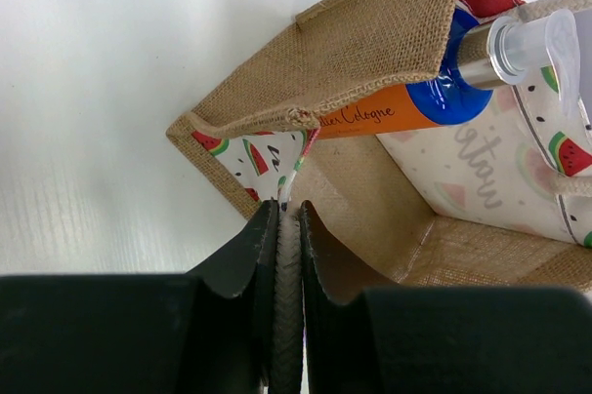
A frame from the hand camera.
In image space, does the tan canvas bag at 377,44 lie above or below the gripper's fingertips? Above.
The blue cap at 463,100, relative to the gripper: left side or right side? Right.
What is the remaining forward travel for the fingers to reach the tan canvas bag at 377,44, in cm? 7.5 cm.
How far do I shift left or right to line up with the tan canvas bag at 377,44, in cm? 4.2 cm right.
